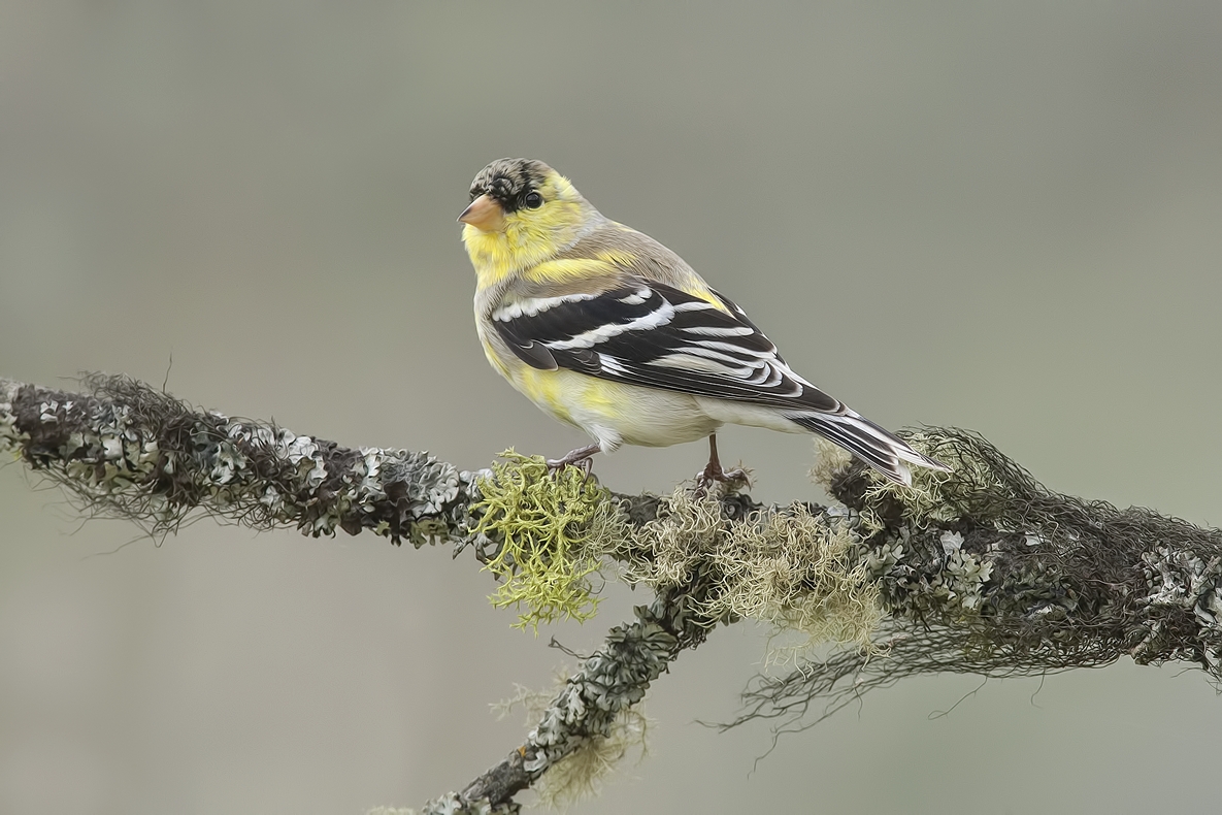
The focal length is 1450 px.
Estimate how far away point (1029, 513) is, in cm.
27.3
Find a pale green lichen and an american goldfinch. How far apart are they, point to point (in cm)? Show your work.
Pale green lichen: at (763, 568), depth ≈ 26.9 cm
American goldfinch: at (631, 331), depth ≈ 31.2 cm
Gap across the image ≈ 5.2 cm
Depth gap = 31.2 − 26.9 = 4.3 cm
Straight-line distance = √(gap across the image² + depth gap²) = √(5.2² + 4.3²) = 6.7 cm
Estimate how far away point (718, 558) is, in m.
0.274
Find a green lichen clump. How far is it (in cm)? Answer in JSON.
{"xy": [546, 538], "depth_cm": 28.0}
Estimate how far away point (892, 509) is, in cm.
27.5
